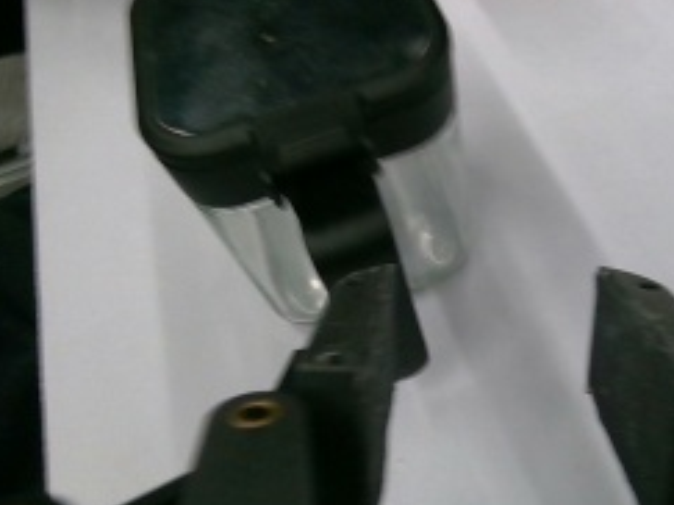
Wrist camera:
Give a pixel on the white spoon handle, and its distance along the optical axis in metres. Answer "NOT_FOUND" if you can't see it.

NOT_FOUND

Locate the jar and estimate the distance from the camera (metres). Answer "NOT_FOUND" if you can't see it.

<292, 73>, 0.137 metres

